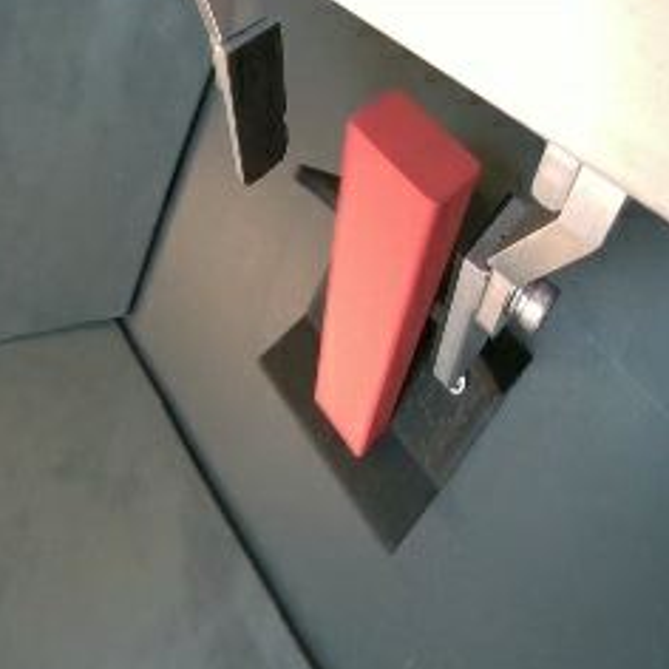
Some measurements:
Camera-wise, point (608, 661) or point (80, 542), which is closer?

Point (608, 661).

Camera-to-point (15, 412) range?

Approximately 38.7 centimetres.

Camera-to-point (250, 293) range?

Approximately 33.2 centimetres.

Quick one: depth of point (58, 304)?

Approximately 40.1 centimetres.

what is the distance from camera to point (171, 449) minus the distance to point (276, 364)

Approximately 9.1 centimetres.

What is the true 3D distance from point (80, 542) to point (250, 293)?

Approximately 20.4 centimetres.

Compute the norm of the vector from point (276, 364) to point (58, 304).

Approximately 25.0 centimetres.

